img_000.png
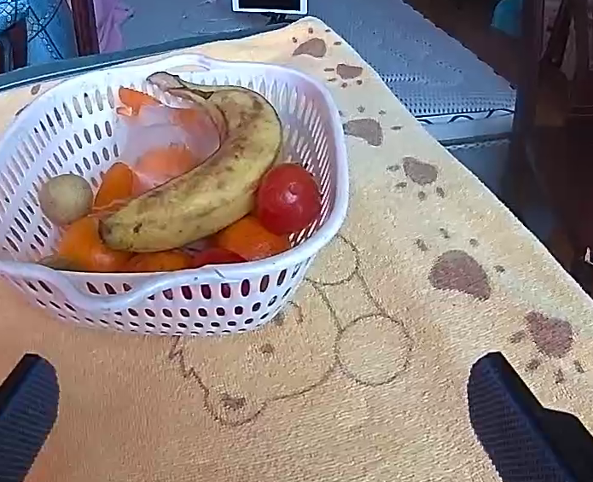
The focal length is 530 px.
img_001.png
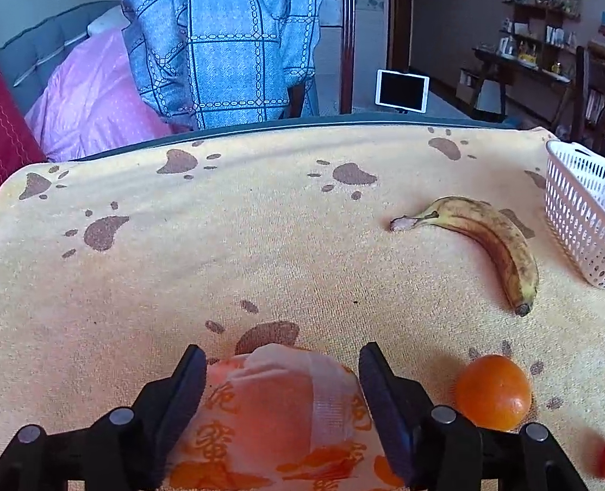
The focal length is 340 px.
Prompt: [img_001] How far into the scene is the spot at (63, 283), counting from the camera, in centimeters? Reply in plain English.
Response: As far as I can tell, the spot at (63, 283) is 19.6 centimetres from the camera.

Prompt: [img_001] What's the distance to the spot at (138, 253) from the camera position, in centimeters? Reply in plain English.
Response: From the lens, the spot at (138, 253) is about 22.3 centimetres away.

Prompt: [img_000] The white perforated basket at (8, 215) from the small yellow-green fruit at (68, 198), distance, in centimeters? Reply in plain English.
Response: The direct distance between the white perforated basket at (8, 215) and the small yellow-green fruit at (68, 198) works out to 3.3 centimetres.

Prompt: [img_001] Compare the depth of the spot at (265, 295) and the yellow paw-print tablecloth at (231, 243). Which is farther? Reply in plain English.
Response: In terms of distance to the camera, between the spot at (265, 295) and the yellow paw-print tablecloth at (231, 243) the larger belongs to the yellow paw-print tablecloth at (231, 243).

